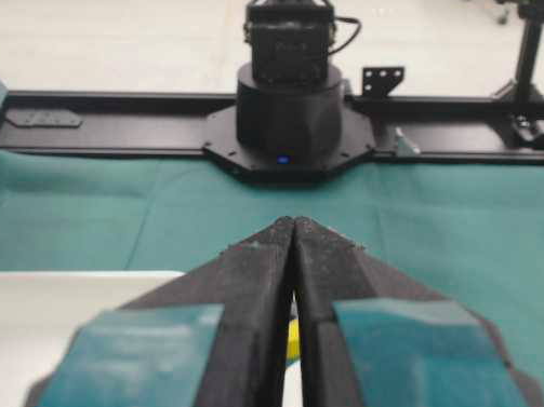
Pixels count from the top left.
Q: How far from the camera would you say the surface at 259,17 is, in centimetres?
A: 74.9 centimetres
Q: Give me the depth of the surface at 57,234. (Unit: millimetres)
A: 694 millimetres
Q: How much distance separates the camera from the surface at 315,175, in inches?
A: 30.6 inches
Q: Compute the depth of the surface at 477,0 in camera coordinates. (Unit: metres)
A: 3.988 metres
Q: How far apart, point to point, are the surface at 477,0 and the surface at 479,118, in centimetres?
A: 334.7 centimetres
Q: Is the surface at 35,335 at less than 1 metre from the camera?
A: yes
